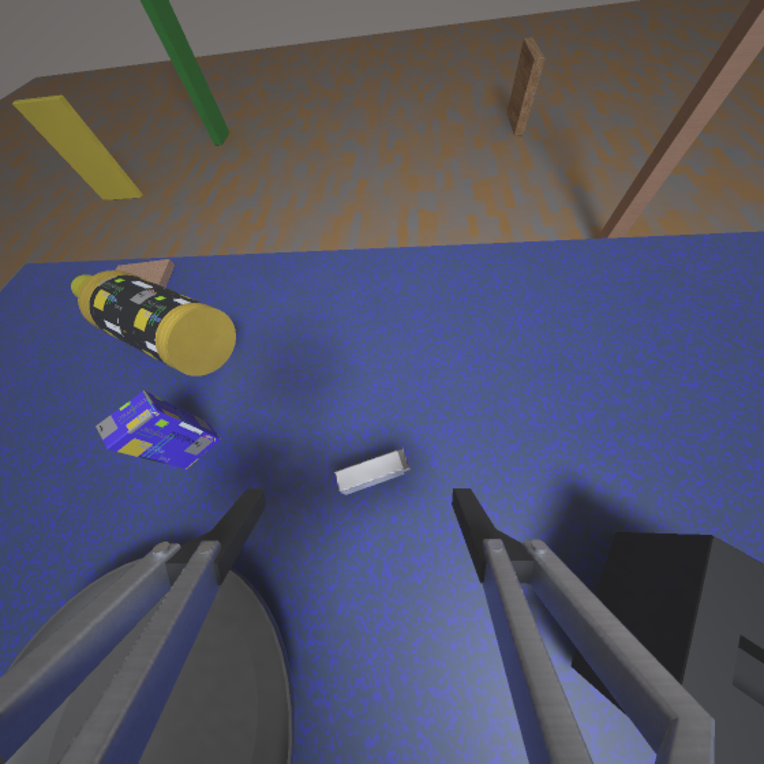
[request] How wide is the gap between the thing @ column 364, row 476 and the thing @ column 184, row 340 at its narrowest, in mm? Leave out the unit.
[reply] 168
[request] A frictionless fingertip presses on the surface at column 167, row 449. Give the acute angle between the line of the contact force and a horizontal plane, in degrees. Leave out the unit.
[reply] 0
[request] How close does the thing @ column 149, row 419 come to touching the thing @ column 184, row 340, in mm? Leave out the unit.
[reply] 41
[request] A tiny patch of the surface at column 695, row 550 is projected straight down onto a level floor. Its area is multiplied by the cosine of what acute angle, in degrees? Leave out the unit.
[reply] 90
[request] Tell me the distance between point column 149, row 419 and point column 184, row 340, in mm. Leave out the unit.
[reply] 83
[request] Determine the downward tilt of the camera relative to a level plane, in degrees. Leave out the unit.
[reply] 62
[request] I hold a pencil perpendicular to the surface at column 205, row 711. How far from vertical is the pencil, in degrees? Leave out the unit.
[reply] 0
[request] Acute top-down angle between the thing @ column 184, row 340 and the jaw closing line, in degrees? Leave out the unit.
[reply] 28
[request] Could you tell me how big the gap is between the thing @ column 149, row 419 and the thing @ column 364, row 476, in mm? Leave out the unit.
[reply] 116
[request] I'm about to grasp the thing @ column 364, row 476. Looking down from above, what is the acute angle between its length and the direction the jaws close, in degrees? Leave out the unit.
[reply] 18
